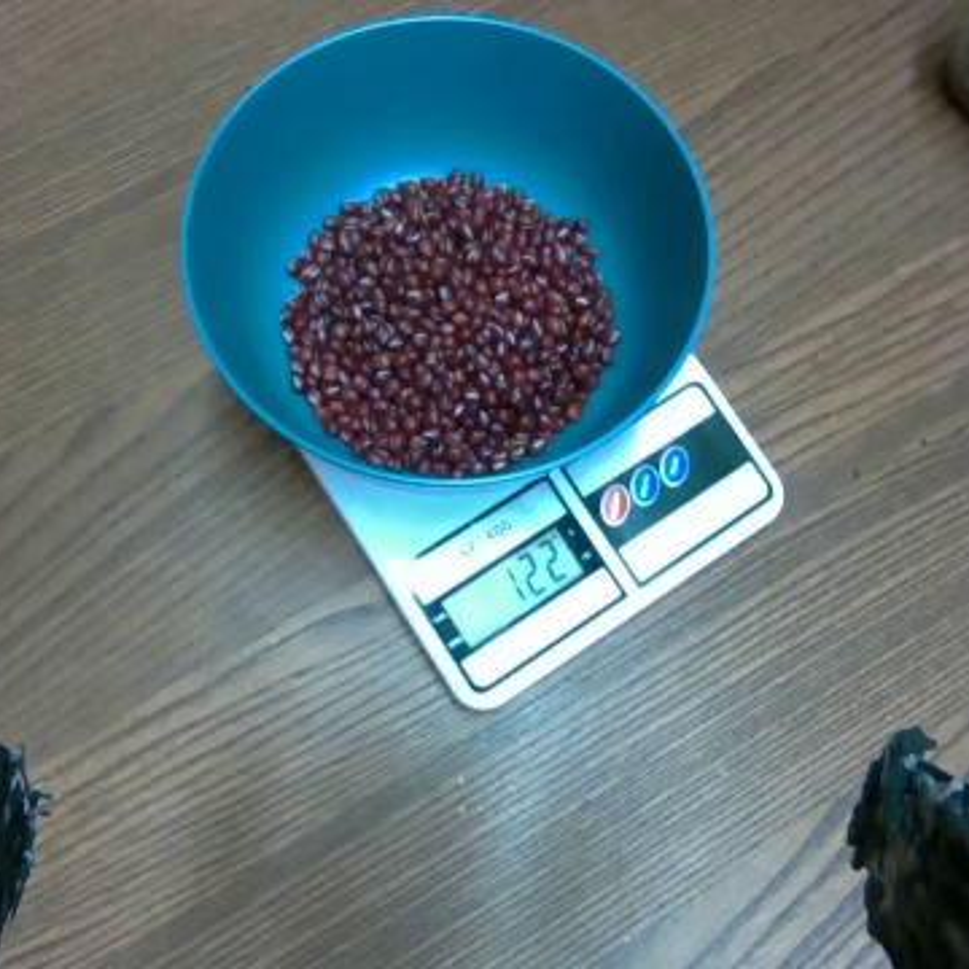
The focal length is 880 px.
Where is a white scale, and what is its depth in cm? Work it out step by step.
Position in the image: (526, 563)
Edge pixels: (391, 591), (718, 387)
Size in pixels = sqrt((718 - 391)^2 + (591 - 387)^2) = 385 px
Actual size: about 15.2 cm
Depth = focal length * actual size / size in pixels = 880 * 15.2 / 385 = 34.7 cm
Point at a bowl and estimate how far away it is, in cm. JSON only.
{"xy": [426, 95], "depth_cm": 32.2}
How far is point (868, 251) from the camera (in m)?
0.39
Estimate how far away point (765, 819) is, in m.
0.32
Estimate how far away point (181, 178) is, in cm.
39.8
